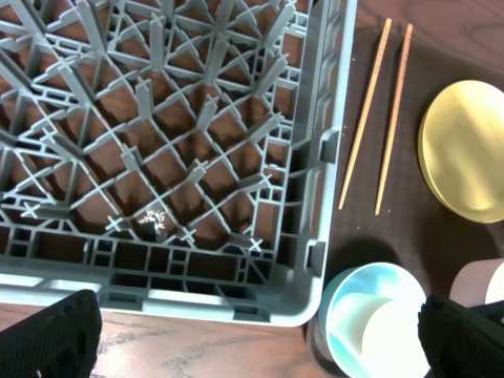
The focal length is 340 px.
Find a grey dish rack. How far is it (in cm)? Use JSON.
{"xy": [132, 105], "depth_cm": 33.6}
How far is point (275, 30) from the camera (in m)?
0.35
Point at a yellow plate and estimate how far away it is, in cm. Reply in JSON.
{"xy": [477, 147], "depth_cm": 45.0}
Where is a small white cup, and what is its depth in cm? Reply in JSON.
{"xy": [396, 336], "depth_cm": 29.5}
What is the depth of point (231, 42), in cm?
36.5
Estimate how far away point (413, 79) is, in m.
0.44
